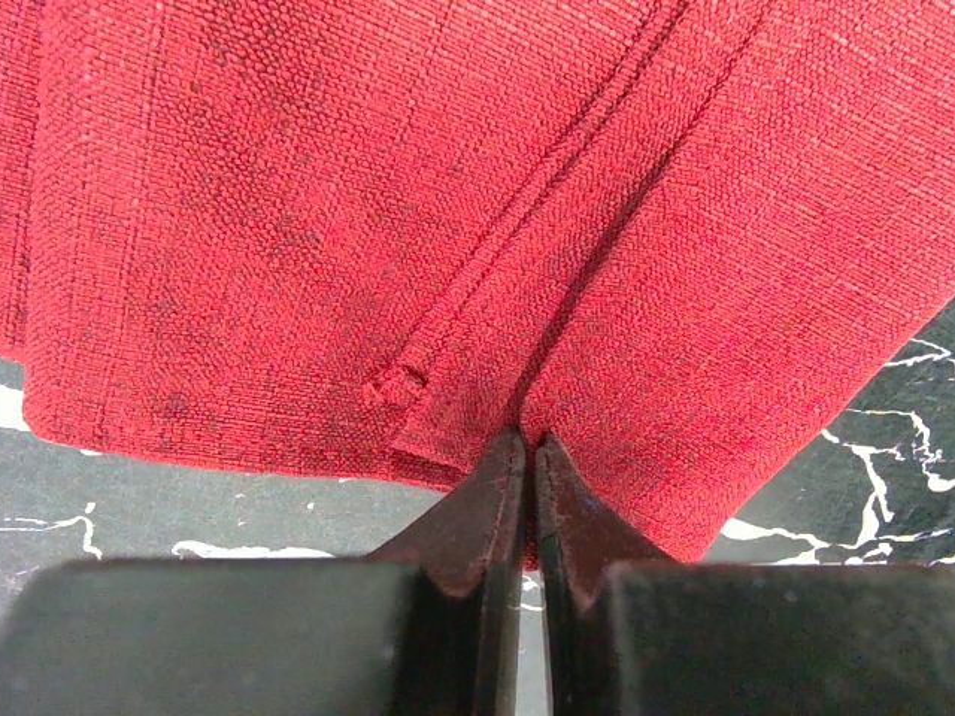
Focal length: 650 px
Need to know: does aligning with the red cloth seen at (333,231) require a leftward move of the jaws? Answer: yes
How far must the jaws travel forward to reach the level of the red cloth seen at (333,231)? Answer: Estimated 0.006 m.
